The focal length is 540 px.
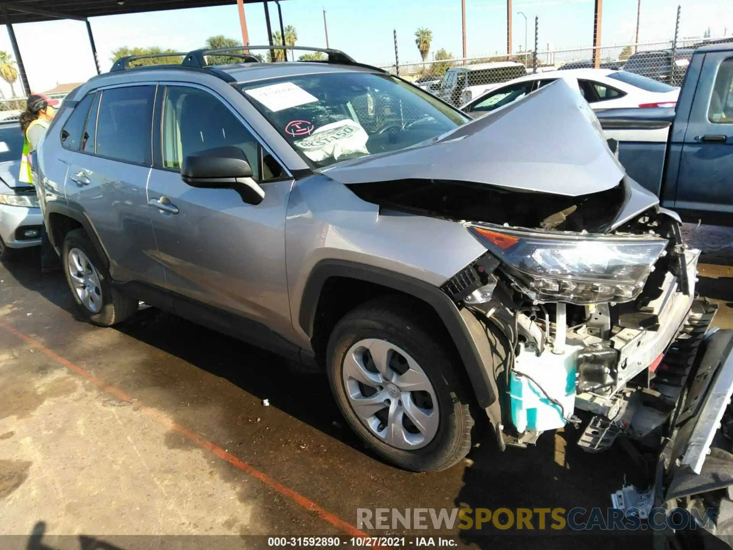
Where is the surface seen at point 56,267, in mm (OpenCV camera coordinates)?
(-3484, -84, 6055)

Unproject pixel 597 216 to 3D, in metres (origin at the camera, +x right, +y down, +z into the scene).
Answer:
(1.02, -0.26, 2.38)

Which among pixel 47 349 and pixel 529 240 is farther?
pixel 47 349

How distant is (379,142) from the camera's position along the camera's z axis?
2.96 m

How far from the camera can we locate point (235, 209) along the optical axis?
276 centimetres

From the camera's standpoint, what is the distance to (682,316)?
2.54 m

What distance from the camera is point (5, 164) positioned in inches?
250

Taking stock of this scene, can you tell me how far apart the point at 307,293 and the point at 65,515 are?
5.03 ft

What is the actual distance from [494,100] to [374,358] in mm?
7510

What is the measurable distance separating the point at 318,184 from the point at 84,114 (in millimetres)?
2613

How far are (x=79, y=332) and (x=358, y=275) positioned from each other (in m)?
3.30

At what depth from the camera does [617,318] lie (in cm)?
233

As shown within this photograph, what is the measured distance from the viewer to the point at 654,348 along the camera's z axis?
227 cm

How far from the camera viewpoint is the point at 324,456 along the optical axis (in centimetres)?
280

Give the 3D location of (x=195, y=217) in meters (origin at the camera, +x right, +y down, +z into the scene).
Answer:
(-0.94, -0.32, 2.96)

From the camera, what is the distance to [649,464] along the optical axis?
228 cm

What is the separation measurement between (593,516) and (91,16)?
2695 cm

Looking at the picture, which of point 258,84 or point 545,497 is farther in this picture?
point 258,84

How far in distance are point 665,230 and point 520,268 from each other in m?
0.87

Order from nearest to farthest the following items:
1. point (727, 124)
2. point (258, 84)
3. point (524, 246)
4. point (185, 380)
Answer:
point (524, 246), point (258, 84), point (185, 380), point (727, 124)

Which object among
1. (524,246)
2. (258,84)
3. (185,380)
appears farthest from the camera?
(185,380)

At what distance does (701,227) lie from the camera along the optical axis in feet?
20.2
